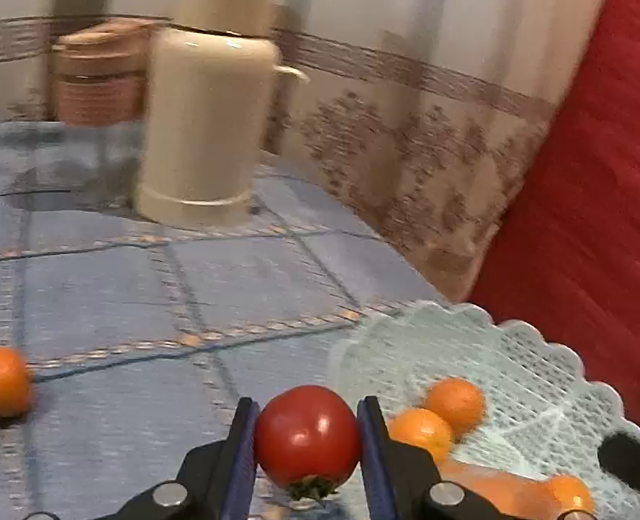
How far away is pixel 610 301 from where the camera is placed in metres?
0.849

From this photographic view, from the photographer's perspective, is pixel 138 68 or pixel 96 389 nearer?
pixel 96 389

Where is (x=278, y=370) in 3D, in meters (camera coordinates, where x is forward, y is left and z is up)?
(0.279, 0.027, -0.071)

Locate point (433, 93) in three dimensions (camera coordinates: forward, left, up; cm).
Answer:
(73.4, -20.2, 29.7)

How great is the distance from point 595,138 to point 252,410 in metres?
1.110

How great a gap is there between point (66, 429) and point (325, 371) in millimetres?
167

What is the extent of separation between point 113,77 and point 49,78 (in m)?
0.211

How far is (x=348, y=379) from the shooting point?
0.759 ft

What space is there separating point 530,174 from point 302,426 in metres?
1.134

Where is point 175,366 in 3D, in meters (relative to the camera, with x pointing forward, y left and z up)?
(0.258, 0.089, -0.065)

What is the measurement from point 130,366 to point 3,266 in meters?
0.152

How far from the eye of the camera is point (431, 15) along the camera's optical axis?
66.4 cm

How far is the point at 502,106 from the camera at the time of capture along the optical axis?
0.847 metres

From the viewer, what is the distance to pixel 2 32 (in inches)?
13.53

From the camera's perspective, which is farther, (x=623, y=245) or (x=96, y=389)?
(x=623, y=245)

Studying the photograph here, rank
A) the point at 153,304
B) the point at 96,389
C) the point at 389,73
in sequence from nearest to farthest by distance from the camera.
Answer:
the point at 96,389, the point at 153,304, the point at 389,73

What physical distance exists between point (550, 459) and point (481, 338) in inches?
3.97

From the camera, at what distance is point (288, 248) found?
0.408 meters

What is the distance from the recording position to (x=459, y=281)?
3.540 ft

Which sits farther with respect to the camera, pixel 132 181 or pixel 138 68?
pixel 132 181

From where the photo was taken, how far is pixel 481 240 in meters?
1.077

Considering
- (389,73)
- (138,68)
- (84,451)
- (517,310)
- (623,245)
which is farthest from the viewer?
(517,310)

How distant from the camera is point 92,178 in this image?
1.370 ft
